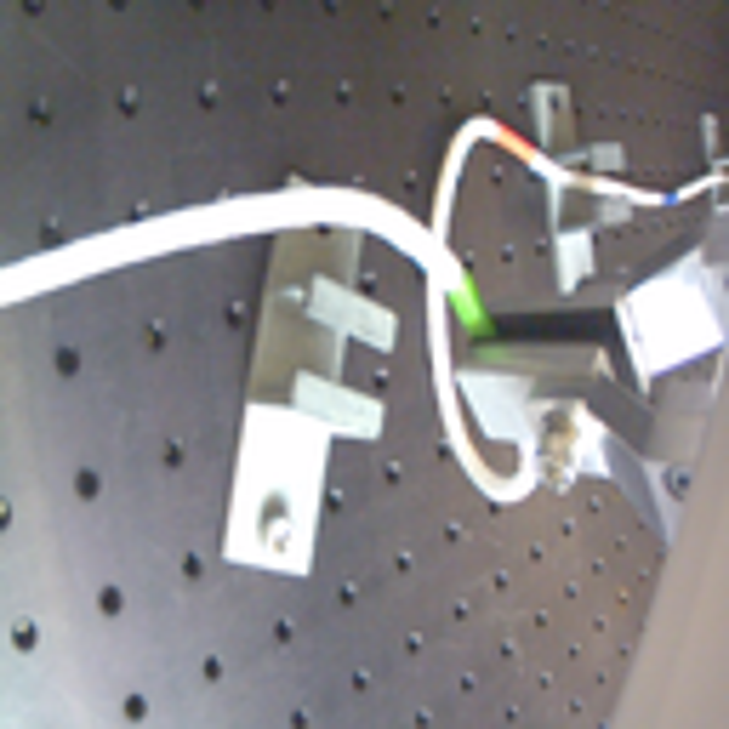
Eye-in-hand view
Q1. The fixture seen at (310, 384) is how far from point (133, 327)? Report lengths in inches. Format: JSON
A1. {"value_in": 1.9}

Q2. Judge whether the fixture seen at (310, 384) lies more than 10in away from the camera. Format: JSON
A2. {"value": false}

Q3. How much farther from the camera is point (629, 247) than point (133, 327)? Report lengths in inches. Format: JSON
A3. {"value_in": 6.1}

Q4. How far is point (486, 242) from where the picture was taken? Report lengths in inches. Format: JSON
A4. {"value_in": 9.3}

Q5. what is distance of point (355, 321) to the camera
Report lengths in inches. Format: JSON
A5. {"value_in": 6.5}

